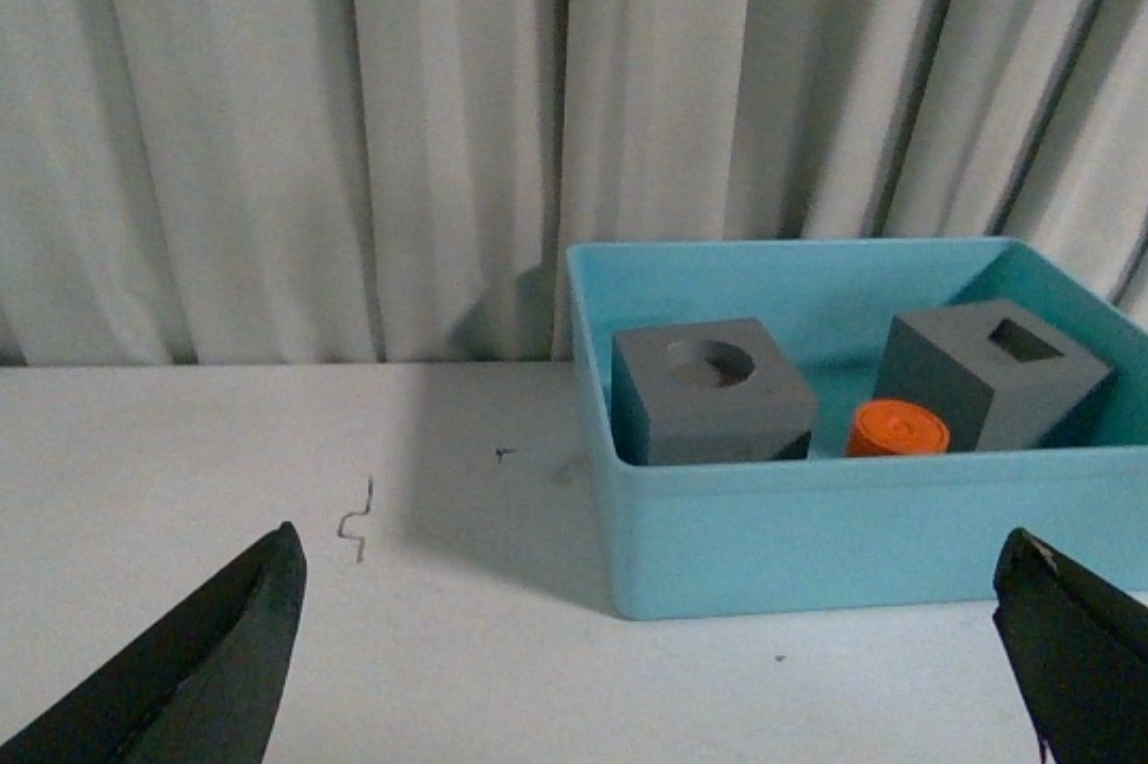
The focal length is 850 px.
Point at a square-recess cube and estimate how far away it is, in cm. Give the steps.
Location: (1008, 379)
Endpoints: (893, 320), (1081, 437)
Size in the image = sqrt((1081 - 893)**2 + (437 - 320)**2) = 221 px
Physical size ~ 12.9 cm
Depth = focal length * physical size / size in the image = 850 * 12.9 / 221 = 49.6 cm
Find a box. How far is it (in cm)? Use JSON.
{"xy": [818, 533], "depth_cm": 39.3}
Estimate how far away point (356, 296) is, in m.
0.588
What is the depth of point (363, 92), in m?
0.512
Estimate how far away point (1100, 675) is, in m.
0.083
